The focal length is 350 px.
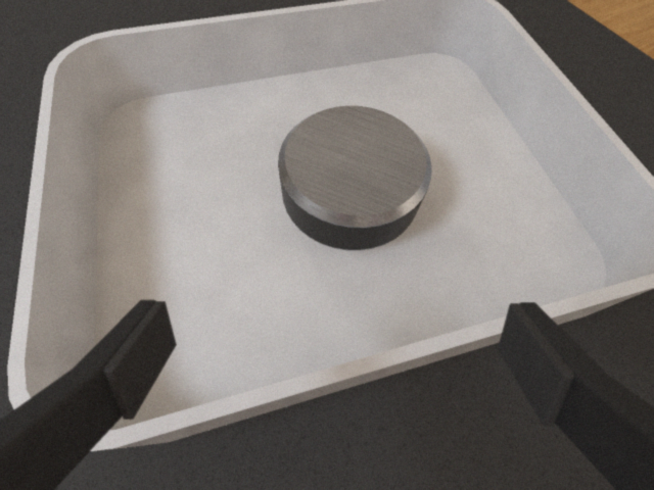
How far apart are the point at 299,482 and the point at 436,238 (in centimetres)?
14.4

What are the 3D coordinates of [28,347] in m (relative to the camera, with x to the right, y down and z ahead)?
(-0.111, 0.038, 0.130)

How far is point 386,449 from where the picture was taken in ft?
0.52

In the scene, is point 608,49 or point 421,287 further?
point 608,49

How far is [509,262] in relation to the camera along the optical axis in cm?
20.2

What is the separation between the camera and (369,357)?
0.13 metres

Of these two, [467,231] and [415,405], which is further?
[467,231]

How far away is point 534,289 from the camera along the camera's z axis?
0.20m

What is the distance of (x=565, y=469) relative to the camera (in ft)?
0.52

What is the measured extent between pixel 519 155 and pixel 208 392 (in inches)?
9.49

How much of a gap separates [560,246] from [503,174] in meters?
0.06

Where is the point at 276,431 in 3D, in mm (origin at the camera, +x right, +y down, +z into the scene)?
(-23, 86, 162)

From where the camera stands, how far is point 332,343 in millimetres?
178

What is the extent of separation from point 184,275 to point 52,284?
5.7cm

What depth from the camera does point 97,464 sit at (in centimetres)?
15.4

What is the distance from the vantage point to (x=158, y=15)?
1.005 feet

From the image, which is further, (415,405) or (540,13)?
(540,13)
